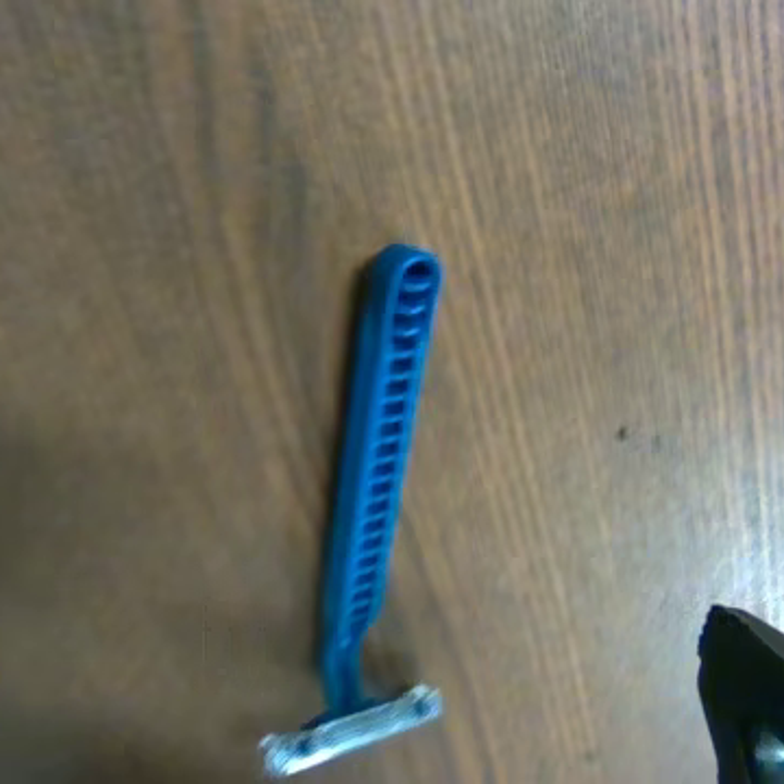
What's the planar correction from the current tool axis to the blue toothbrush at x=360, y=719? right 0.3 in and down 2.5 in
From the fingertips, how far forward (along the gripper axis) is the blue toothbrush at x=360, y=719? 1.7 in
